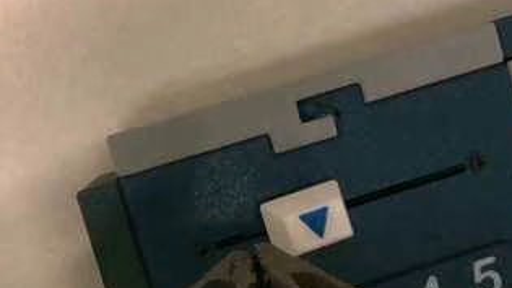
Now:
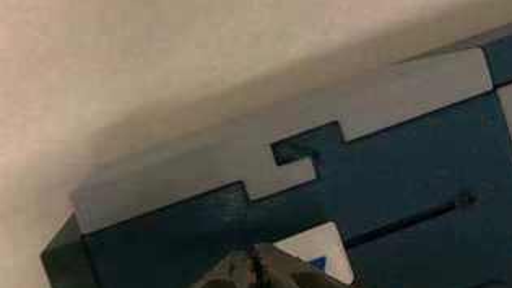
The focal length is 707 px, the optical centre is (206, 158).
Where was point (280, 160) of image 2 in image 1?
[304, 117]
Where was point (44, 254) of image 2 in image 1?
[80, 195]
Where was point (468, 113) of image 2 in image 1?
[480, 83]
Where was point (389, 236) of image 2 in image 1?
[401, 193]
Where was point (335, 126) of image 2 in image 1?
[357, 87]
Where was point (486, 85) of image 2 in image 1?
[498, 57]
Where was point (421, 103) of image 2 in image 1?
[436, 71]
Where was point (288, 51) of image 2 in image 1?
[306, 38]
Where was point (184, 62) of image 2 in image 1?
[208, 44]
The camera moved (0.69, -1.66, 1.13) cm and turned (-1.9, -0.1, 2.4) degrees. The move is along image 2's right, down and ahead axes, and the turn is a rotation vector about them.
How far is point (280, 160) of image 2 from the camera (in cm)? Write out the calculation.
Same point in image 1: (304, 117)
Lens distortion: small
Without the rotation = (304, 117) rotated by (1.9, 0.1, -2.4) degrees = (303, 89)
Parallax in y = 89 - 160 = -71 px
Pixels from centre = 89 - 158 = -69 px
Depth = (focal length * move down - pixels from centre * move ahead) / parallax = (707 * (-1.66) - (-69) * 1.13) / (-71) = (-1173.62 - (-77.97)) / (-71) = -1095.65 / (-71) = 15.4 cm
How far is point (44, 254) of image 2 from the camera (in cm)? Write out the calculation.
Same point in image 1: (80, 195)
Lens distortion: small
Without the rotation = (80, 195) rotated by (1.9, 0.1, -2.4) degrees = (83, 177)
Parallax in y = 177 - 254 = -77 px
Pixels from centre = 177 - 158 = 19 px
Depth = (focal length * move down - pixels from centre * move ahead) / parallax = (707 * (-1.66) - 19 * 1.13) / (-77) = (-1173.62 - 21.47) / (-77) = -1195.09 / (-77) = 15.5 cm
